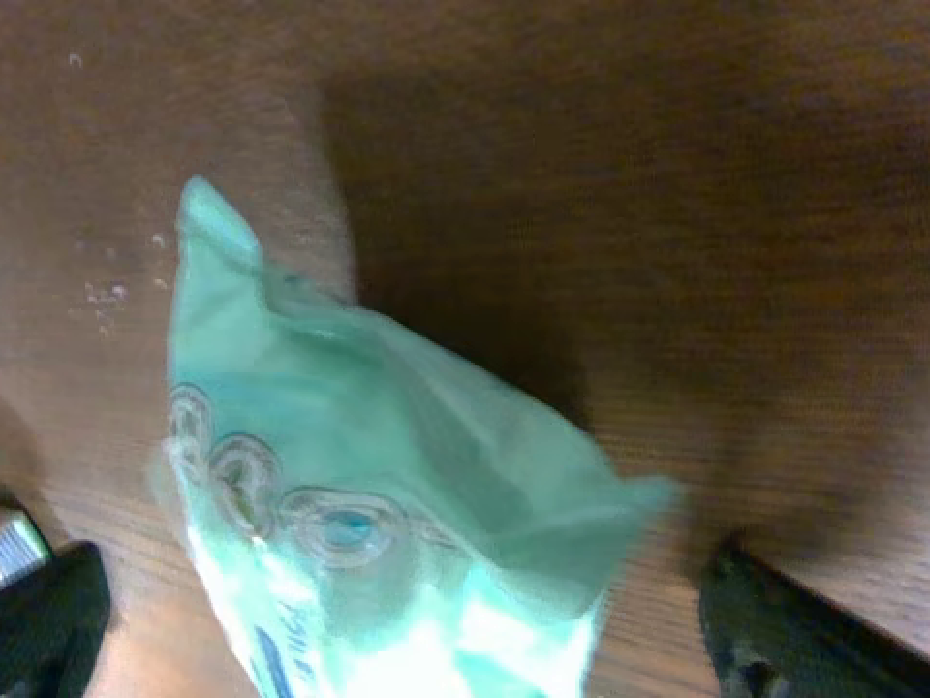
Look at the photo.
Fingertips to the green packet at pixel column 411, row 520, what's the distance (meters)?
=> About 0.017 meters straight-line.
